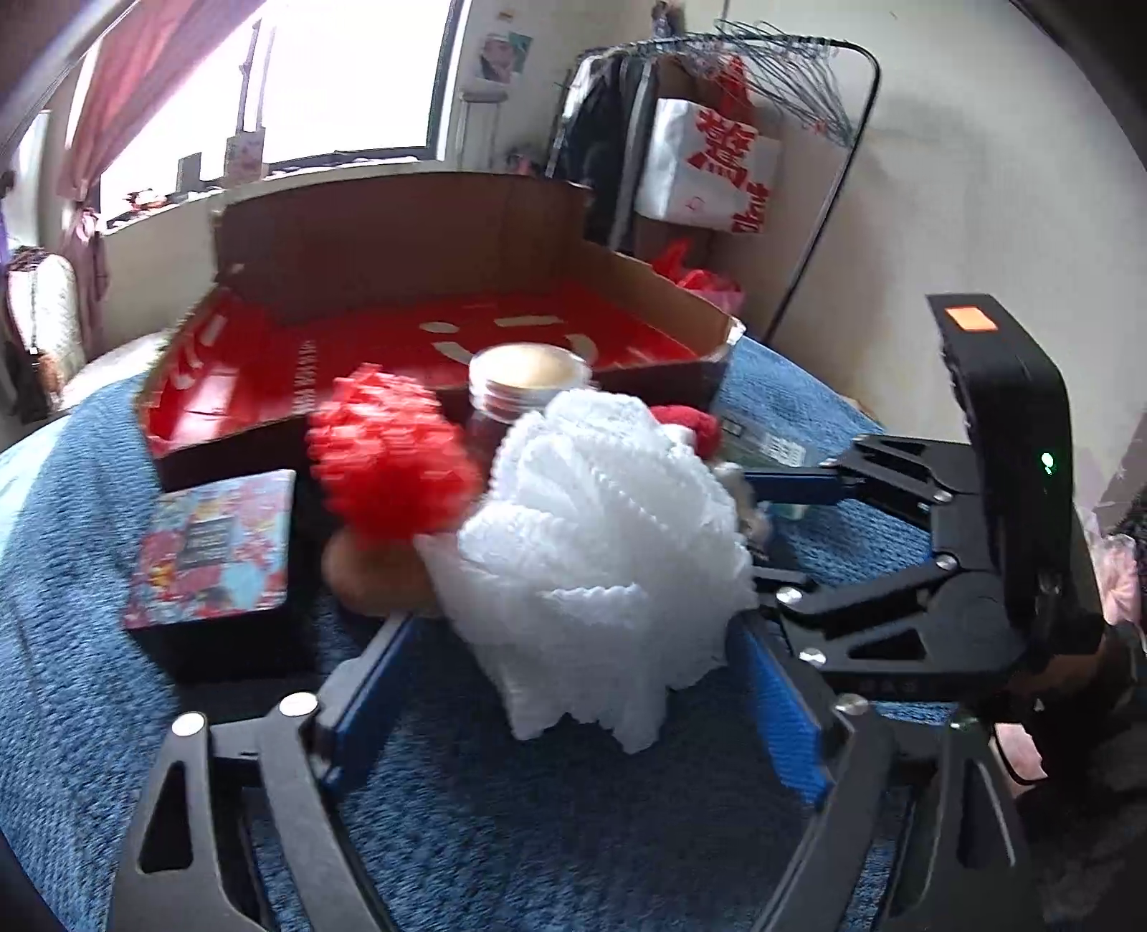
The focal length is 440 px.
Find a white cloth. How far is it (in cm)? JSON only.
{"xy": [599, 574], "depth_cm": 9.8}
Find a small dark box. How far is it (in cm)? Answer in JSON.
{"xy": [224, 577], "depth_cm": 10.9}
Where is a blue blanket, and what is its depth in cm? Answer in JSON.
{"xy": [475, 829], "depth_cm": 10.2}
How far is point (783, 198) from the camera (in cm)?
86.1
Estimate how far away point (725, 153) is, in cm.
75.0
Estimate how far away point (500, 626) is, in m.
0.100
